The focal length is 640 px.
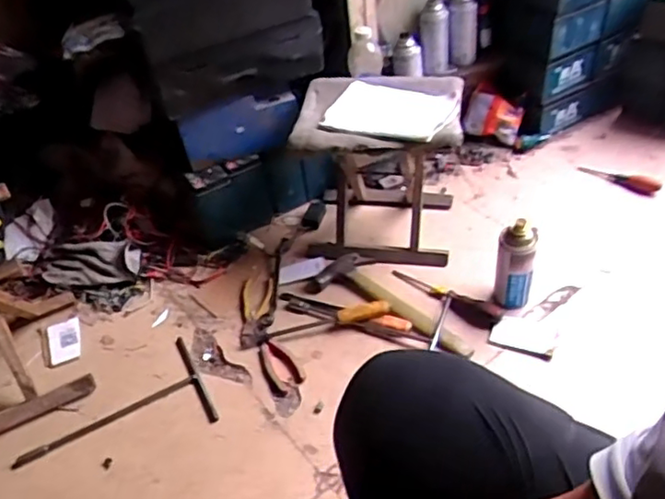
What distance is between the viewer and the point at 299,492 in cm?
94.2

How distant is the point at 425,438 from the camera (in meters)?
0.462

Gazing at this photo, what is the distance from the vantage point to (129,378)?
1120mm

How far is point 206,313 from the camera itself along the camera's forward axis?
122.4cm

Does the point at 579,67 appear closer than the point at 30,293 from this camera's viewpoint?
No

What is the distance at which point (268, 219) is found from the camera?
143.0cm

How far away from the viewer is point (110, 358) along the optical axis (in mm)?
1154

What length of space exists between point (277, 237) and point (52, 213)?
48.4cm

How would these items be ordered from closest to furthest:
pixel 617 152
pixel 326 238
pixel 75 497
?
pixel 75 497
pixel 326 238
pixel 617 152

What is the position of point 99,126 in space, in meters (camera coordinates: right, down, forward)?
(-0.509, -0.269, 1.397)

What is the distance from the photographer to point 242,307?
1.224 meters

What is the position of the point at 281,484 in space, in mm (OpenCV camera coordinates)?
(-76, 351, 952)

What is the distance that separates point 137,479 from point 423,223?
0.768 m

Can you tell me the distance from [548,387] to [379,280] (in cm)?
36.8

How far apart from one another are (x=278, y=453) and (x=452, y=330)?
0.372 meters

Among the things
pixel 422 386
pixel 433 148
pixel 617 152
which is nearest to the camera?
pixel 422 386

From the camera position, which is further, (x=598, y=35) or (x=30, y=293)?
(x=598, y=35)

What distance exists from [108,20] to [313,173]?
56.1 cm

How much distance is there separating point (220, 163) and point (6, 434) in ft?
2.014

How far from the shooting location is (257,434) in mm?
1022

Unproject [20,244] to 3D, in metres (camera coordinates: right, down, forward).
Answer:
(-0.661, -0.011, 1.351)

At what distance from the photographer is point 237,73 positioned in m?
1.200

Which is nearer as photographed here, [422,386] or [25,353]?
[422,386]
